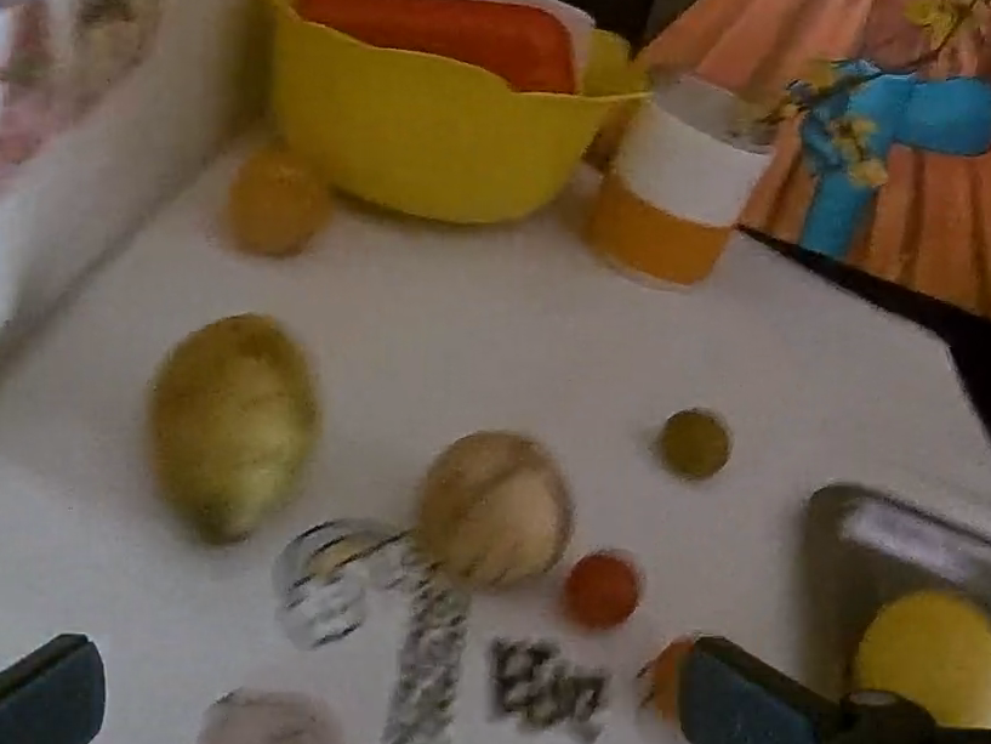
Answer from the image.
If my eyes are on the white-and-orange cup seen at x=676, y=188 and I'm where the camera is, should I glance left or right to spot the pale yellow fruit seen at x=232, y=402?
left
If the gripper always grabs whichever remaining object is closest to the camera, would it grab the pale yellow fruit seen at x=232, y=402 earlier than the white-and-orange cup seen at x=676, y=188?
yes
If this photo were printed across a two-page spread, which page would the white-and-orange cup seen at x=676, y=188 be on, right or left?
right
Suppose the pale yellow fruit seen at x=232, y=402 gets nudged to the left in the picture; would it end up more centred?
no
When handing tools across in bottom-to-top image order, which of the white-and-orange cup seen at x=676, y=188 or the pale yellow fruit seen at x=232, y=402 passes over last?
the white-and-orange cup
